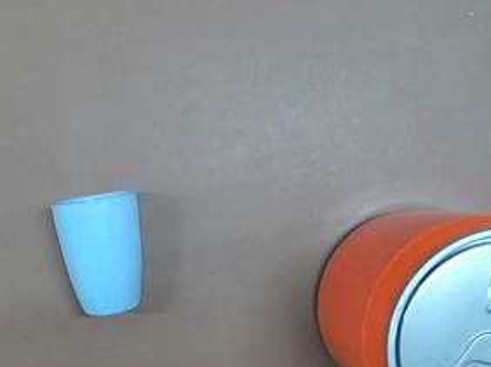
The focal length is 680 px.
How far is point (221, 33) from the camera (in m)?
0.64
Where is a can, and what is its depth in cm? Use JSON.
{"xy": [477, 322], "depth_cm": 46.3}
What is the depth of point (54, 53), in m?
0.64
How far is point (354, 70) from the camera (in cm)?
63.9
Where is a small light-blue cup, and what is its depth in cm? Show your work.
Position in the image: (98, 223)
Edge pixels: (93, 196), (109, 313)
Size in the image = √((109 − 93)² + (313 − 196)²) = 118 px
Physical size ≈ 10.9 cm
Depth = focal length × physical size ÷ size in the image = 680 × 10.9 ÷ 118 = 62.8 cm
